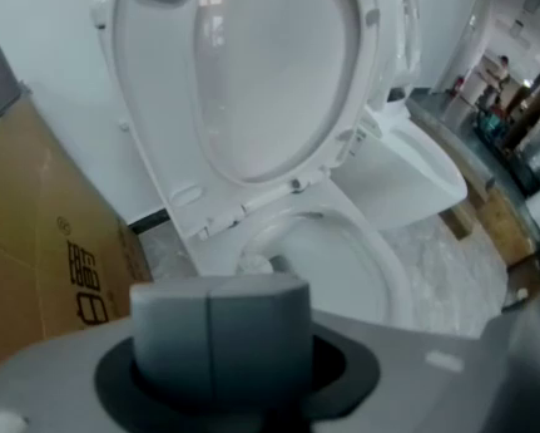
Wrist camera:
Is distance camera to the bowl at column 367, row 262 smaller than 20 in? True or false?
true
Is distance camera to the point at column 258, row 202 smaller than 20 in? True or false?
true
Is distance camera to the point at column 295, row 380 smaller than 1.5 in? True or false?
false
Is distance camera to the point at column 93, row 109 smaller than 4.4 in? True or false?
false
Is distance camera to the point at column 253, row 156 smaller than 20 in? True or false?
true
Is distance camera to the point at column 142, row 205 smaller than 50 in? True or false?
true
